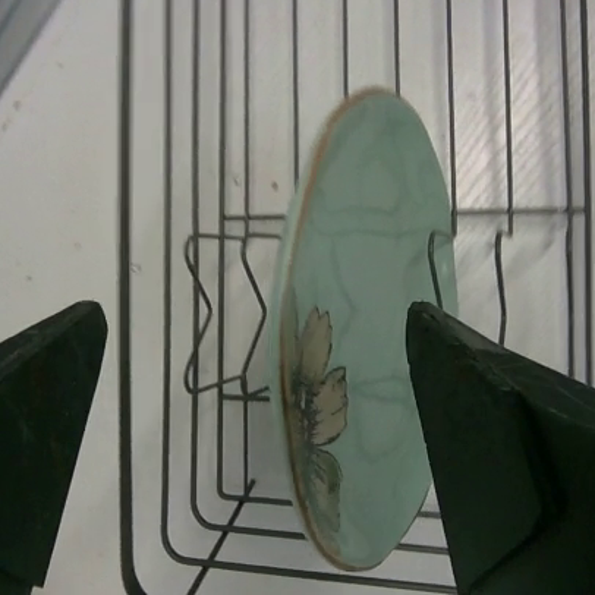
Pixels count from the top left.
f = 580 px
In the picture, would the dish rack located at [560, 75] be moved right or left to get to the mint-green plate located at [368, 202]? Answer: left
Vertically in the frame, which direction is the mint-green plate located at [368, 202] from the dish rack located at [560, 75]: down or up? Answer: down
